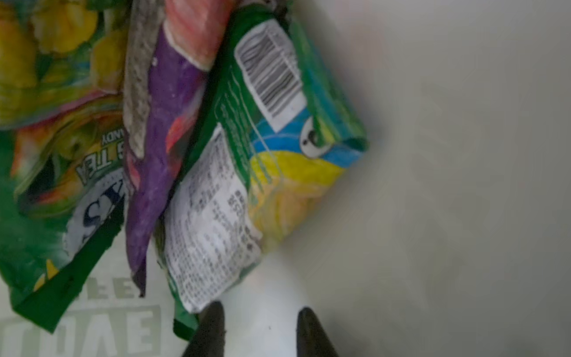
the snacks at (258, 141) depth (from camera) (cm):
8.8
measured depth of the spot at (82, 228) (cm):
14.2
real distance the snacks at (258, 141) to the spot at (214, 36) (cm):
3.3
